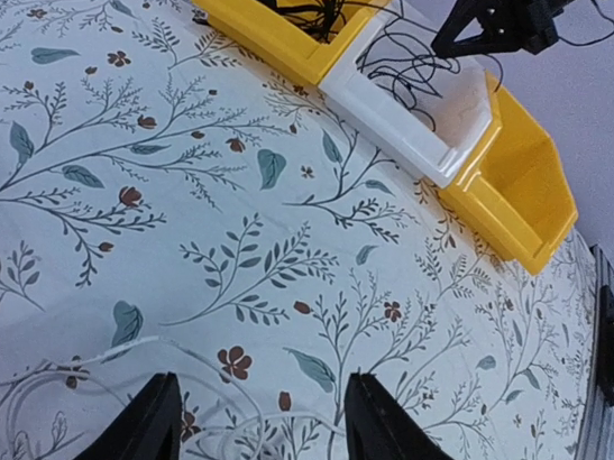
Input: If the image were rotated 180 degrees, which side would the white bin at pixel (427, 152) be on, left or right?
Output: left
Input: Suppose the yellow bin at pixel (496, 205) gets bumped leftward in the photo. Does that move it toward the centre?
Output: yes
Input: Is there more horizontal room between the yellow bin at pixel (496, 205) and the right edge of the photo than between it and the left edge?
Output: no
